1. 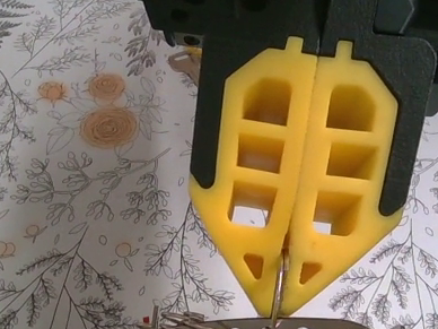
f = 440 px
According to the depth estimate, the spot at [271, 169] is 110 millimetres from the camera.
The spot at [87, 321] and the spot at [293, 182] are 171 millimetres apart.
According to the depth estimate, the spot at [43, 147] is 297 millimetres from the camera.
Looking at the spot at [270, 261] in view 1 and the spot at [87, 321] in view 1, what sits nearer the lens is the spot at [270, 261] in view 1.
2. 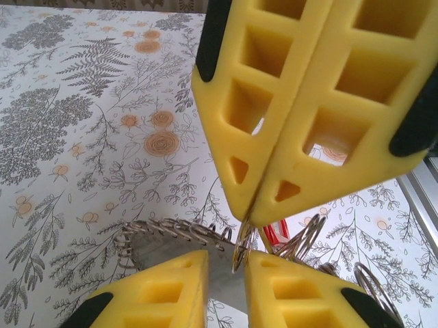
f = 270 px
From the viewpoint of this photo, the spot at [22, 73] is 371 millimetres away.
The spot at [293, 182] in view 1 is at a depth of 100 millimetres.
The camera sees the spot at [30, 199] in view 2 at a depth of 249 millimetres.
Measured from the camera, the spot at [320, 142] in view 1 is 100 millimetres away.
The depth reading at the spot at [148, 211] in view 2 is 247 millimetres.
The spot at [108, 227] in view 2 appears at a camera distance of 235 millimetres.
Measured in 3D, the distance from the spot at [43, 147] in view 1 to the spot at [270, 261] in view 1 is 236 millimetres.
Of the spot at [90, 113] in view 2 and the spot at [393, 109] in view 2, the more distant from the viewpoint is the spot at [90, 113] in view 2.
